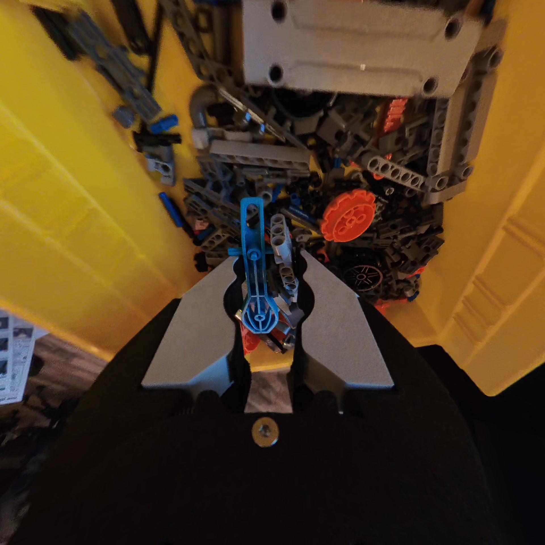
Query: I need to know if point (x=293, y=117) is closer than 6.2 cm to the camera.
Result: no
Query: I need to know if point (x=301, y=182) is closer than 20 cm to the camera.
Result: yes
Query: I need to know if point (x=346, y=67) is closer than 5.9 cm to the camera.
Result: no
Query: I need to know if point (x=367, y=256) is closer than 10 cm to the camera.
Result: no
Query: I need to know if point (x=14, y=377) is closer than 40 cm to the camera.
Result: no
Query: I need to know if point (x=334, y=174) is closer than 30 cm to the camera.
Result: yes
